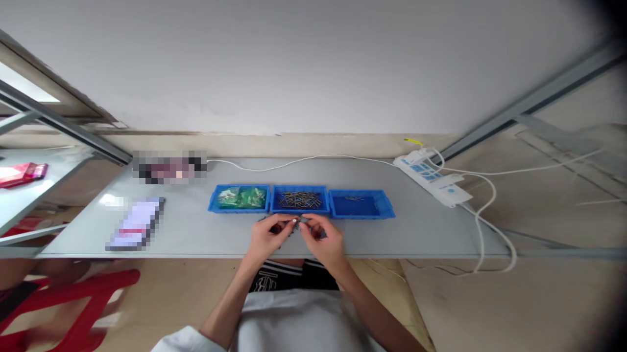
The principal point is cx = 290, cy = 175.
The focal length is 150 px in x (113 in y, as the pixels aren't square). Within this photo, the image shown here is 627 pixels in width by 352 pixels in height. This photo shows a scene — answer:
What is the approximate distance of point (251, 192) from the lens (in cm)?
41.5

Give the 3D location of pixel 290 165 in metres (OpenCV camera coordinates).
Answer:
(-0.001, -0.045, 0.532)

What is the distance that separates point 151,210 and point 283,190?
1.205 feet

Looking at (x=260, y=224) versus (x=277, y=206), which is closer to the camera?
(x=260, y=224)

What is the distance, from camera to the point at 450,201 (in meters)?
0.439

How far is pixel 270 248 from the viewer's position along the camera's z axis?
30.7cm

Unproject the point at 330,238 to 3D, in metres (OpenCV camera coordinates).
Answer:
(0.077, 0.161, 0.295)

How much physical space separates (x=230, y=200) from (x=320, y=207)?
0.240 m

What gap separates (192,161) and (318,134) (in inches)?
16.19

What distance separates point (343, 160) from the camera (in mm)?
542

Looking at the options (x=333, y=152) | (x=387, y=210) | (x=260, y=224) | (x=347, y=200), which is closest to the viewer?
(x=260, y=224)

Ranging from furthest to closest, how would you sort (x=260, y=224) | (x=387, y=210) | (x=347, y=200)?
(x=347, y=200) > (x=387, y=210) > (x=260, y=224)

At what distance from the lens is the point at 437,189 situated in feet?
1.480

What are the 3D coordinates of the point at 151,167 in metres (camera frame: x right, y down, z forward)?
(-0.384, -0.028, 0.425)

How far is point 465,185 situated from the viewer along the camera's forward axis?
22.23 inches

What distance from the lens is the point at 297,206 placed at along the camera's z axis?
41.9 cm

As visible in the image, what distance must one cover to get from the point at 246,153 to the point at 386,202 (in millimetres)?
464

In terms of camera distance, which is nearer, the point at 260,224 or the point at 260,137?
the point at 260,224

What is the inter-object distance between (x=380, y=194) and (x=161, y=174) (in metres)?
0.614

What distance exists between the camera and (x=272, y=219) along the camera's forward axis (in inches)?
12.57

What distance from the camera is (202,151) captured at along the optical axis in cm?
50.9

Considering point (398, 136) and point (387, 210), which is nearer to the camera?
point (387, 210)

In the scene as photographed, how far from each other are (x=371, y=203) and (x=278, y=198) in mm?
267
